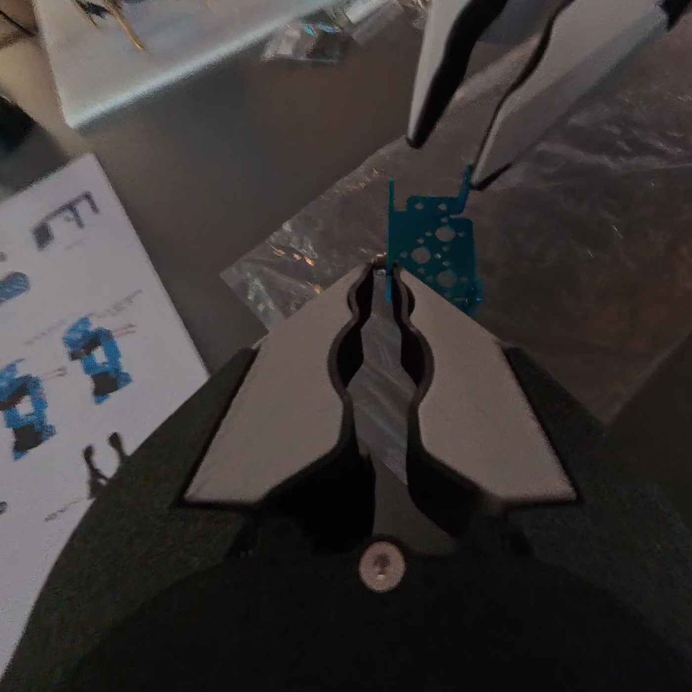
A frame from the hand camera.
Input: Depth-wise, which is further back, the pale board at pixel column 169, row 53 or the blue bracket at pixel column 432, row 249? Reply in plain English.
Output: Between the pale board at pixel column 169, row 53 and the blue bracket at pixel column 432, row 249, the object deeper in the scene is the pale board.
